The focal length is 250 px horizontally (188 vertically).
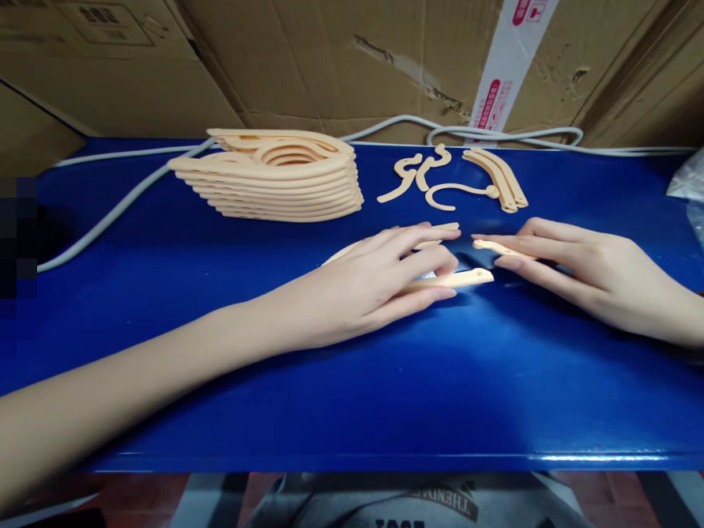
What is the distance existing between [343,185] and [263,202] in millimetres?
74

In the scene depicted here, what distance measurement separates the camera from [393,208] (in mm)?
258

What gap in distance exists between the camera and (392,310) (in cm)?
15.8

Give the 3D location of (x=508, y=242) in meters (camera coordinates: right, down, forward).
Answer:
(0.113, -0.021, 0.165)

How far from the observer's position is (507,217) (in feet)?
0.751

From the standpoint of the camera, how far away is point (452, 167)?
0.912ft

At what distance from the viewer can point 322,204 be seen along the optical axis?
0.763 feet

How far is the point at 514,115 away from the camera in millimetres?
264

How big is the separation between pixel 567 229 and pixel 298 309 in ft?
0.618

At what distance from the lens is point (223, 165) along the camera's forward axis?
21.1 centimetres

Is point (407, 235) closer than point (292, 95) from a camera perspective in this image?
Yes

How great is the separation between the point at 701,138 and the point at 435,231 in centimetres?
41.1

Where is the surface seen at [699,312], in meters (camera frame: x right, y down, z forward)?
(0.196, 0.038, 0.109)

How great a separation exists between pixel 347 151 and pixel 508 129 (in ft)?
0.801

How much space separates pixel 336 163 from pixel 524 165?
318 millimetres

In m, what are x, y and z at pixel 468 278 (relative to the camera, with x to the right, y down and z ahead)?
(0.081, 0.014, 0.164)

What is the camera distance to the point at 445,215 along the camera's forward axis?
0.242 m

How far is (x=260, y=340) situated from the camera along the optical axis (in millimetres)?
157

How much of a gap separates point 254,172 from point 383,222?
118 mm
